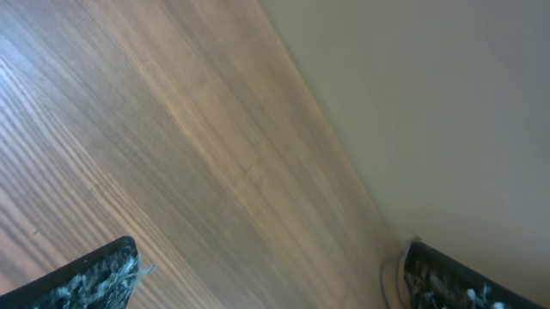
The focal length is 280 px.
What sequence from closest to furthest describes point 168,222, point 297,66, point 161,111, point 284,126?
point 168,222 < point 161,111 < point 284,126 < point 297,66

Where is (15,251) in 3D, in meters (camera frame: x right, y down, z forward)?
(-0.246, 0.090, 0.260)

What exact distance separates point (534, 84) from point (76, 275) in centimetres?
70.1

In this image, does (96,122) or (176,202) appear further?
(176,202)

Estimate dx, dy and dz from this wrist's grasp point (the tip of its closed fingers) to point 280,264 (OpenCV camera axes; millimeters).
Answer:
(10, 162, 403)

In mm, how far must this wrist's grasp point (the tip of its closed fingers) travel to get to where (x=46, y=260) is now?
298

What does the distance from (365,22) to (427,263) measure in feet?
1.957

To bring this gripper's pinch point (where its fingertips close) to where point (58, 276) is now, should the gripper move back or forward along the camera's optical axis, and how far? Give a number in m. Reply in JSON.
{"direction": "back", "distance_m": 0.031}

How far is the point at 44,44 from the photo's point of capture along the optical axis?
1.035 ft

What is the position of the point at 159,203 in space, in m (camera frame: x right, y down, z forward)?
(-0.154, 0.064, 0.368)

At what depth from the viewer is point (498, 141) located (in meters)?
0.588

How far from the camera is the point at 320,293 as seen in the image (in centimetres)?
55.7

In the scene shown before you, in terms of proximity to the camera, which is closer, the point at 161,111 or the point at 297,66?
the point at 161,111

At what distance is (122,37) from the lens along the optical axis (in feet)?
1.262

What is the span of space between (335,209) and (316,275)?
0.168 m

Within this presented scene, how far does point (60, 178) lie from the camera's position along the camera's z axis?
298 mm

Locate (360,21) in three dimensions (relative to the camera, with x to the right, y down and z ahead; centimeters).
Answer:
(17.7, -27.9, 57.7)

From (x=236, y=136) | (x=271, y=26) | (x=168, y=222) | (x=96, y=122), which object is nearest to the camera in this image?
(x=96, y=122)

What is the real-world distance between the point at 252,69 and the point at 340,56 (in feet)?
0.704

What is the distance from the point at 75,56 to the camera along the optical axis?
336mm

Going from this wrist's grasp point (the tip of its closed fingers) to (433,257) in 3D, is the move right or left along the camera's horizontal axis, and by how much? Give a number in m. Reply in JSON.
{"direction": "right", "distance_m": 0.047}

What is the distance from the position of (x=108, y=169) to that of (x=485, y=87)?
2.188ft

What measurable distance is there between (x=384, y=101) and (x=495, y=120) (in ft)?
0.726

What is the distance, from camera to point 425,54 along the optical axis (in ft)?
1.828

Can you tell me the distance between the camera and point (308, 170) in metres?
0.626

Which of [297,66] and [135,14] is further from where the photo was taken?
[297,66]

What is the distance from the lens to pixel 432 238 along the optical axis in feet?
2.688
